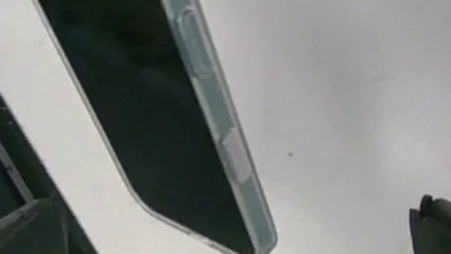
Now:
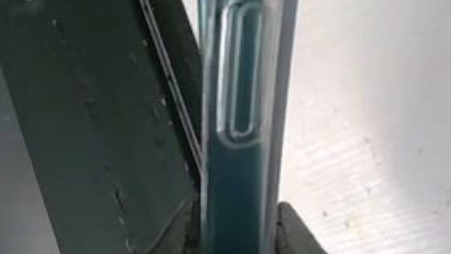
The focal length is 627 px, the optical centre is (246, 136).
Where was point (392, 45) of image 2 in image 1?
hidden
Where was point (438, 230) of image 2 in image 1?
out of view
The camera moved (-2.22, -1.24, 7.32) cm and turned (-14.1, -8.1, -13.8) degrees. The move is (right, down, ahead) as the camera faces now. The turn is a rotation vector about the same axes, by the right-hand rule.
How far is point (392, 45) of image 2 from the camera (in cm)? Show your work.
Same point in image 1: hidden, so can't triangulate
Depth: about 32.7 cm
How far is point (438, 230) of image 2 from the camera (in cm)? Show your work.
Same point in image 1: out of view, so can't triangulate
Depth: about 32.3 cm
